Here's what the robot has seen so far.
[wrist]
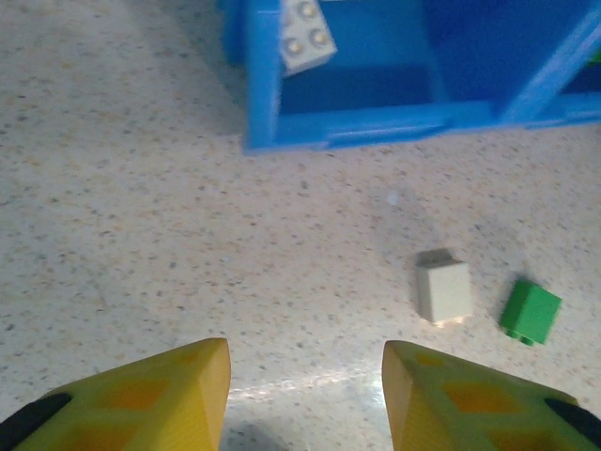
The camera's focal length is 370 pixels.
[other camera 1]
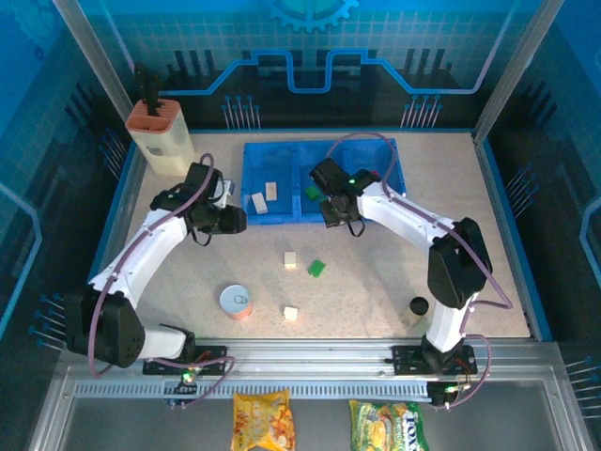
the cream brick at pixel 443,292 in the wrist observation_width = 3.5 centimeters
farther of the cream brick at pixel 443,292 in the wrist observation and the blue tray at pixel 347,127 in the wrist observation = The cream brick
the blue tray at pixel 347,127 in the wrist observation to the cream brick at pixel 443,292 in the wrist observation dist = 13.6 centimeters
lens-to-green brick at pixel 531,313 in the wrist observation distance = 26.8 centimeters
